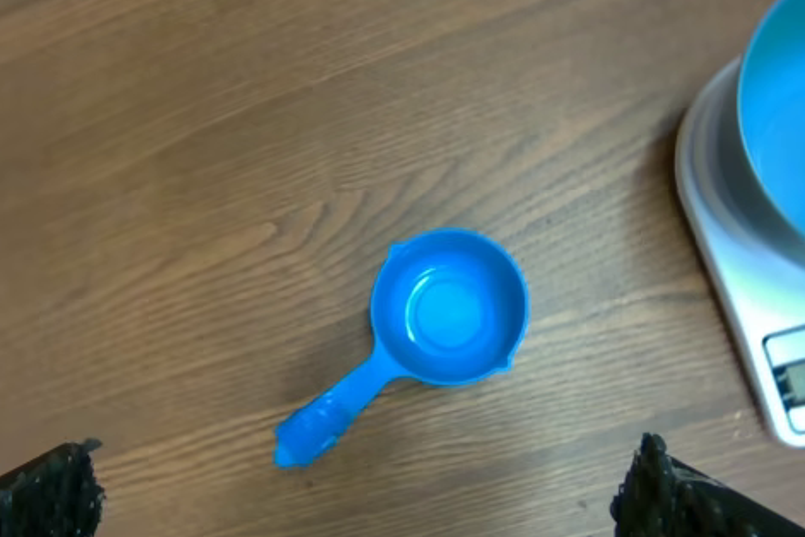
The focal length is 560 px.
**how far in front of the tool tip is the small blue scoop located at (448, 296), along the approach
[1] 6 in [2] 9 in [3] 14 in**
2

**Does reaching the small blue scoop located at (448, 296) mean moving the hand left or right?
[1] right [2] left**
1

